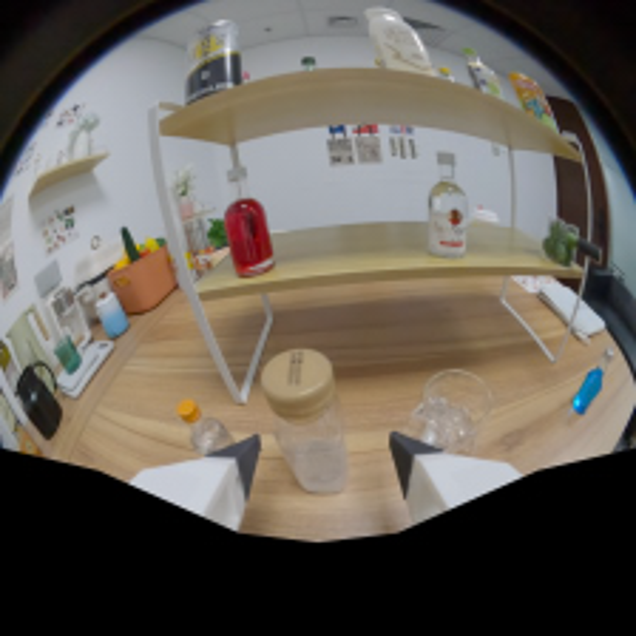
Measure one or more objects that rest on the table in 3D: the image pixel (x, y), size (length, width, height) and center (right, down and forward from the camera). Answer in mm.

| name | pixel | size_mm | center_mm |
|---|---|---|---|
| clear jar with lid | [299, 387] | [38, 37, 147] | [-1, 92, 158] |

